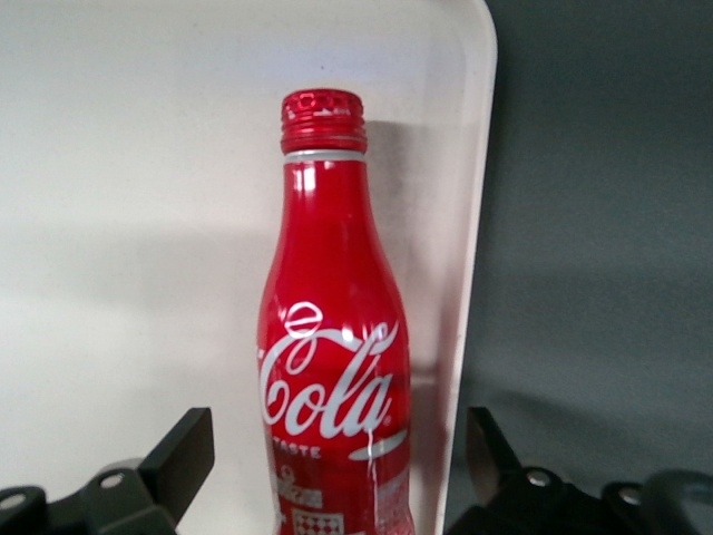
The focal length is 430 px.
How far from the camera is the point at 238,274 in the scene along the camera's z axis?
18.9 cm

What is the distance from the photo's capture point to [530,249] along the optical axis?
0.17m

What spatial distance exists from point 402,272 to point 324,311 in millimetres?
57

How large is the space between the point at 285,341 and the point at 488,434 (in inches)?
2.54

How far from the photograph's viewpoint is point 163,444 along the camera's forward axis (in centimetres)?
11.6

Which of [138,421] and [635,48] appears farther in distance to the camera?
[138,421]

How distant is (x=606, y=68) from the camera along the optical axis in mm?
161

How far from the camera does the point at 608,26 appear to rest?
16.0 centimetres

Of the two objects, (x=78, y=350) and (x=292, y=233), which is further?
(x=78, y=350)

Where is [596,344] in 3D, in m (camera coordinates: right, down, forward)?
(0.094, 0.031, 0.170)

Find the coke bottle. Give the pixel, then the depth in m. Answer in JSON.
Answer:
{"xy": [332, 357], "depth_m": 0.130}

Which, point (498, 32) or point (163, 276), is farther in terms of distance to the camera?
point (163, 276)

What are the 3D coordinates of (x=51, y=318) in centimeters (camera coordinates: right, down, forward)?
(-14.9, 2.4, 20.5)

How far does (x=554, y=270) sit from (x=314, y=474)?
11.7cm

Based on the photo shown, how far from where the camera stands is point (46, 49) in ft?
0.63

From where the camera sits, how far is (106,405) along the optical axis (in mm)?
205

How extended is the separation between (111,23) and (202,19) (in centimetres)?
4.2

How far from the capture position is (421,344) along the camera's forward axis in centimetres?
18.0
